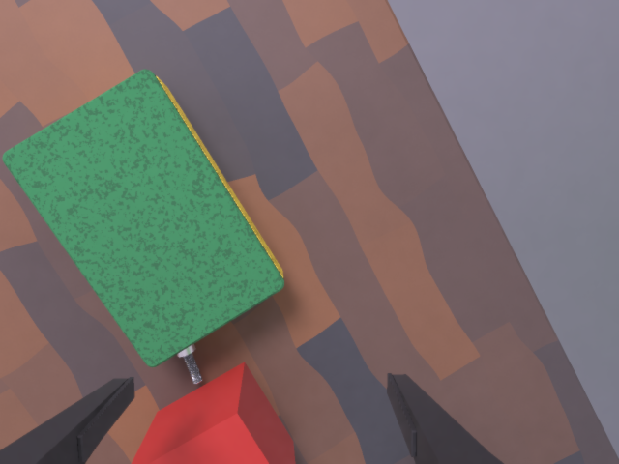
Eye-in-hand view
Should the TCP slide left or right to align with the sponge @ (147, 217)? Left for the sponge @ (147, 217).
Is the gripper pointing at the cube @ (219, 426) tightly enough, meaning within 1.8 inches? yes
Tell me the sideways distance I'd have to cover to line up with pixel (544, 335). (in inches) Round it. 6 inches right.
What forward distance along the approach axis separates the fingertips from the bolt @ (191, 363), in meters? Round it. 0.06 meters more.
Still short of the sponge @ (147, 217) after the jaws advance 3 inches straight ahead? no
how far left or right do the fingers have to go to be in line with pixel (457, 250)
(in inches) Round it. About 4 inches right, I think.
